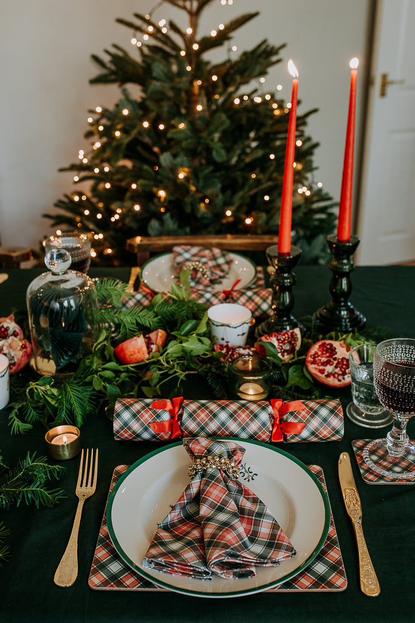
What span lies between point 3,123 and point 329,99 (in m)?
1.75

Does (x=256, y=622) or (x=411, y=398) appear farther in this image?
(x=411, y=398)

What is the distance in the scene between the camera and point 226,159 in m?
1.94

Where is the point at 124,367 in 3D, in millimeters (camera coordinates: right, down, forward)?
(-139, 94, 890)

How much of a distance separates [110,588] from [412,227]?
123 inches

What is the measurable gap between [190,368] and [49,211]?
7.25 ft

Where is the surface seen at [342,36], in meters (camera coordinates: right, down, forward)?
(0.73, -1.47, 2.83)

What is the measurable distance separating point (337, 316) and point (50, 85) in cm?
220

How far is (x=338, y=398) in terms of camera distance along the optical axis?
858mm

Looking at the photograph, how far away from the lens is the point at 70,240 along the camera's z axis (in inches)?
47.6

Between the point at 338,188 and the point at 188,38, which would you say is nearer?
the point at 188,38

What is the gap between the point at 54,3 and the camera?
244 cm

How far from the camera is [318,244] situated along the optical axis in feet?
6.98

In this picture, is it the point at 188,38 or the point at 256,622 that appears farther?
the point at 188,38

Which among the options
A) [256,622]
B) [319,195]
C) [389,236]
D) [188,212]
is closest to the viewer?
[256,622]

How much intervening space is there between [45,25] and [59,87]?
0.27 metres

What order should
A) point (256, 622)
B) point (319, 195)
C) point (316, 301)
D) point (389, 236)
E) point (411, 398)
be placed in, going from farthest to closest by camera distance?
point (389, 236), point (319, 195), point (316, 301), point (411, 398), point (256, 622)

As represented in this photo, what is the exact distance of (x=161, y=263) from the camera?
131 centimetres

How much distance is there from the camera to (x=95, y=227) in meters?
2.20

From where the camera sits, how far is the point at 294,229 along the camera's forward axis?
2.12 meters

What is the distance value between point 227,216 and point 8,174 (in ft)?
4.67

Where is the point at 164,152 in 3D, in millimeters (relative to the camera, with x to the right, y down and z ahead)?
(-163, -610, 2027)

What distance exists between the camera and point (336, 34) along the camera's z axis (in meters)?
2.82
